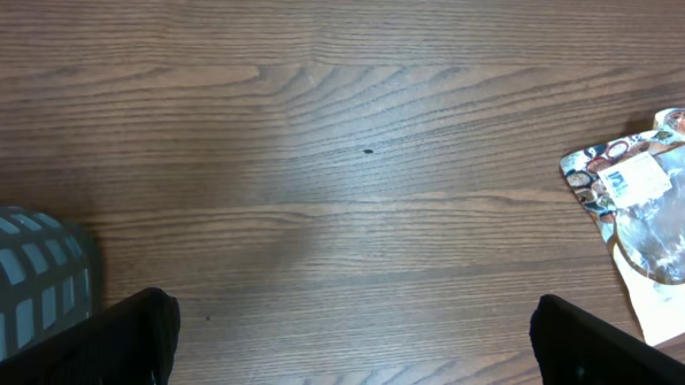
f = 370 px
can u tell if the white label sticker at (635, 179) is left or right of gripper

Compared with the jaws, the white label sticker at (635, 179) is off to the right.

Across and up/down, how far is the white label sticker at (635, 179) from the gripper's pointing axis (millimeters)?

The in-plane displacement from the gripper axis to the white label sticker at (635, 179) amounts to 268mm right and 83mm down.

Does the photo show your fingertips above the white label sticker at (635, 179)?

No.

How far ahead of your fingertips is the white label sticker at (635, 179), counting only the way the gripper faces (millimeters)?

Ignoring sideways offset, the white label sticker at (635, 179) is ahead of the fingertips along the gripper's pointing direction by 245mm.

